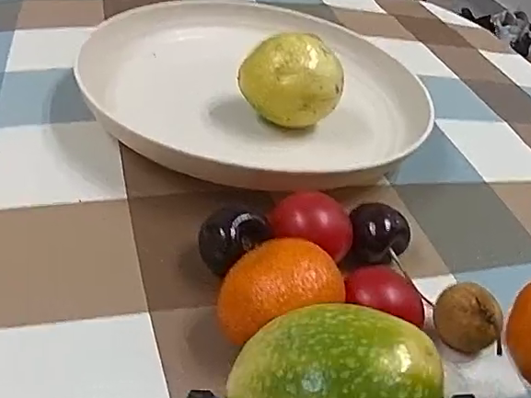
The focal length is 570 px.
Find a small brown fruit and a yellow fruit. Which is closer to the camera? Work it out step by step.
Small brown fruit: at (466, 311), depth: about 20.3 cm
Yellow fruit: at (292, 79), depth: about 26.2 cm
Comparison: 20.3 < 26.2
Closer to the camera: small brown fruit
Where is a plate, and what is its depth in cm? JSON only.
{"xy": [159, 71], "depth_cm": 30.9}
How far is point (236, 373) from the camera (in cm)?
11.9
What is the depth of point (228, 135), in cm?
27.8
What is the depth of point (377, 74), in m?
0.347
